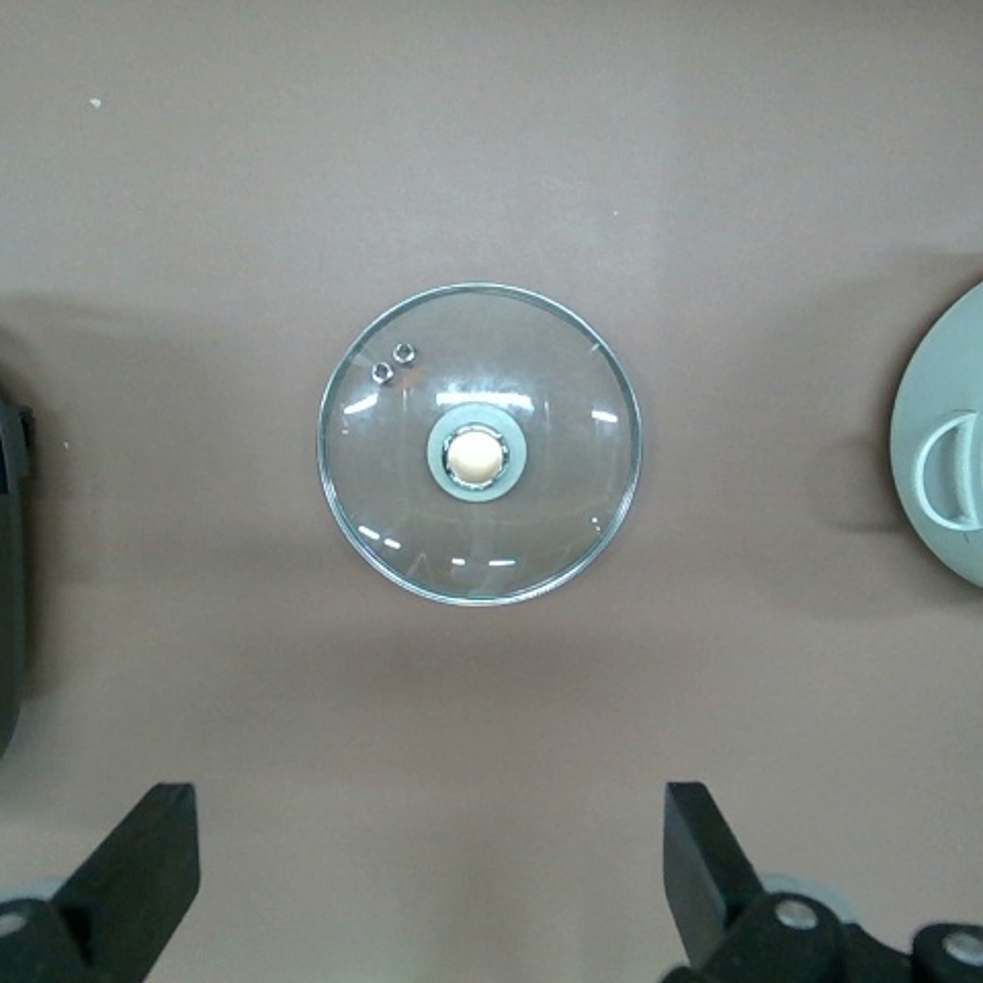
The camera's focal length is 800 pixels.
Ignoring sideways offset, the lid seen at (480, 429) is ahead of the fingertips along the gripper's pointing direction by 407 millimeters.
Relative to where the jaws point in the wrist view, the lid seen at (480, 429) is 77 millimeters up.
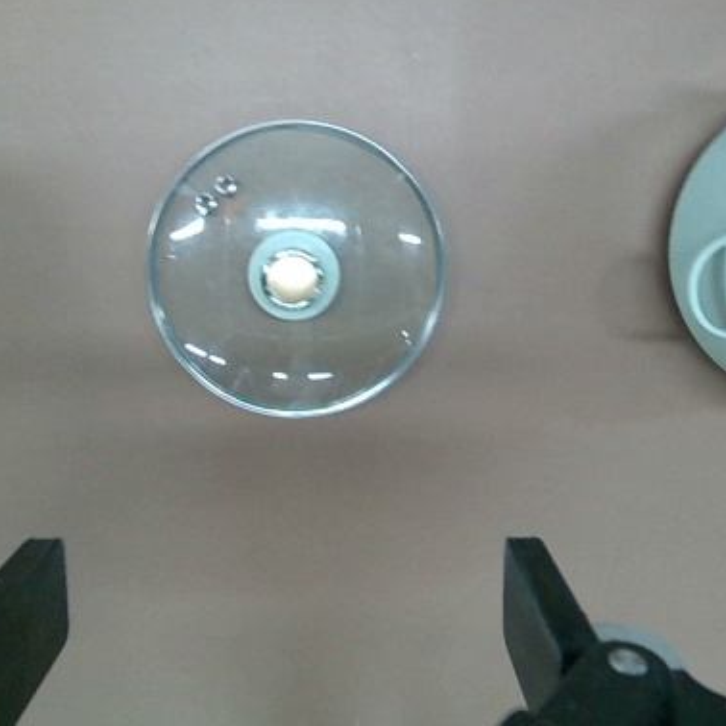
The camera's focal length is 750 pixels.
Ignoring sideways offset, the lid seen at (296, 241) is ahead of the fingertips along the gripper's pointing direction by 424 millimeters.
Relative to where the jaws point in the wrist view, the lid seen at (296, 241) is 51 millimeters up.
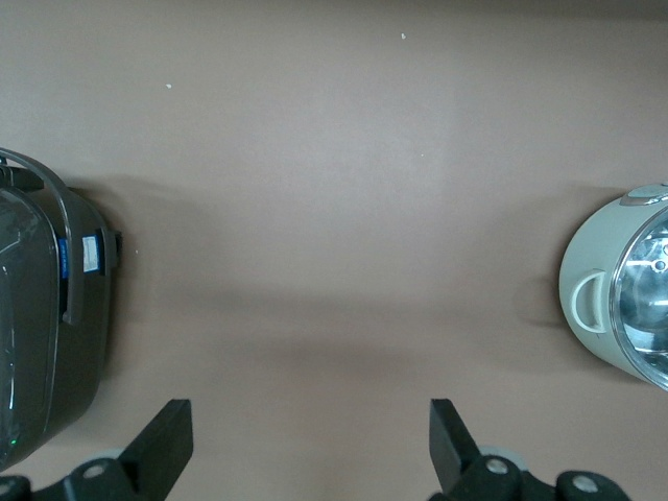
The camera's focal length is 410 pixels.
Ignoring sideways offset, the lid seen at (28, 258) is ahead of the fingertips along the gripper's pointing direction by 286 millimeters.
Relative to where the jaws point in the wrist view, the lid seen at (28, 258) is 34 millimeters up.
